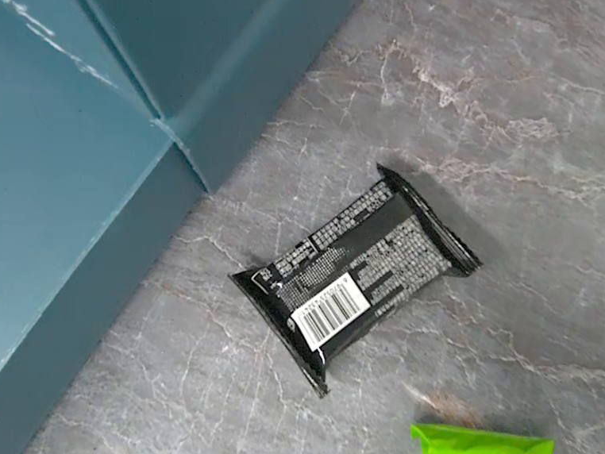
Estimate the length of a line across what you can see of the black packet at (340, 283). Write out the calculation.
Real size ≈ 7.3 cm
Opposite edges: (279, 335), (431, 208)
Size in the image = √((431 − 279)² + (335 − 208)²) = 198 px
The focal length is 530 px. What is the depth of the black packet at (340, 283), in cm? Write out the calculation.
Depth = focal length × real size / size in the image = 530 × 7.3 / 198 = 19.5 cm
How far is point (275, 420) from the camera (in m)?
0.204
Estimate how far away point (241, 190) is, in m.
0.222
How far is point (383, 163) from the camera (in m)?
0.226
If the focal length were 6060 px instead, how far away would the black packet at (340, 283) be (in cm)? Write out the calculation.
Depth = focal length × real size / size in the image = 6060 × 7.3 / 198 = 223.4 cm
